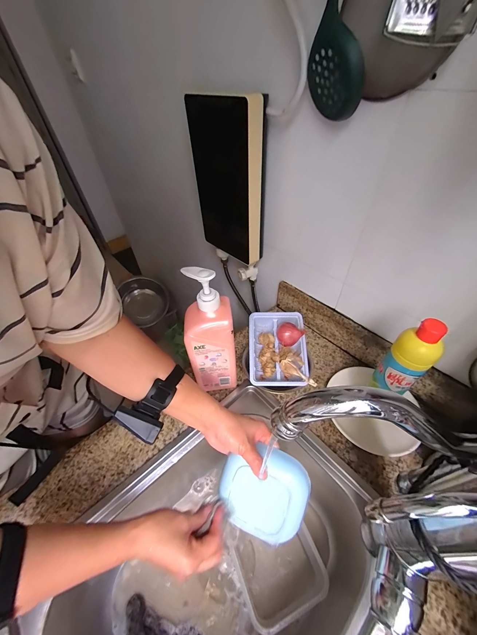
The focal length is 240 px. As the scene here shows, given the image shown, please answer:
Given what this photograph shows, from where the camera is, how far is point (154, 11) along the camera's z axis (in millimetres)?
694

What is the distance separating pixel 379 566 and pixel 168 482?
0.426 meters

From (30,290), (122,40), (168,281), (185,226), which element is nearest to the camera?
(30,290)

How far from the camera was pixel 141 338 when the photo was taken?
1.191 ft

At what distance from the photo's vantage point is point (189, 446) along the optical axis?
0.451 m

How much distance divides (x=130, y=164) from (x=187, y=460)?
128.6cm

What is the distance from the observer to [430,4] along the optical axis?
0.720 feet

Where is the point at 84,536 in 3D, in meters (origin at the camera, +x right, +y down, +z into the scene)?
(-0.186, 0.265, 0.293)

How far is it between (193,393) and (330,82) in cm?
46.8

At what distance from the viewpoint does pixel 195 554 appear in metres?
0.312

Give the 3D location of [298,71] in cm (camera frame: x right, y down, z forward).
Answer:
(9.0, -37.3, 36.8)

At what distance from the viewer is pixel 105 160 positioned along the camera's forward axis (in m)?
1.201

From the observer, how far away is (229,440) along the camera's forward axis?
0.372 metres

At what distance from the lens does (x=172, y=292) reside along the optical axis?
4.805 feet

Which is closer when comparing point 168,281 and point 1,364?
point 1,364

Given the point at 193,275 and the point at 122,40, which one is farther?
the point at 122,40

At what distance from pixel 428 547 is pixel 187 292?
53.84 inches

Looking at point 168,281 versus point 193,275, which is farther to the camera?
point 168,281

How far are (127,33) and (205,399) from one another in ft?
3.849

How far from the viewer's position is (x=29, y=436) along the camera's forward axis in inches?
15.73

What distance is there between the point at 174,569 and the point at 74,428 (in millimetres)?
407

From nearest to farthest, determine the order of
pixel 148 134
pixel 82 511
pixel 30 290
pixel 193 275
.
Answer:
pixel 30 290
pixel 193 275
pixel 82 511
pixel 148 134

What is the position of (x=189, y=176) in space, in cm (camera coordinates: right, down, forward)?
(-20.9, -59.6, 103.0)
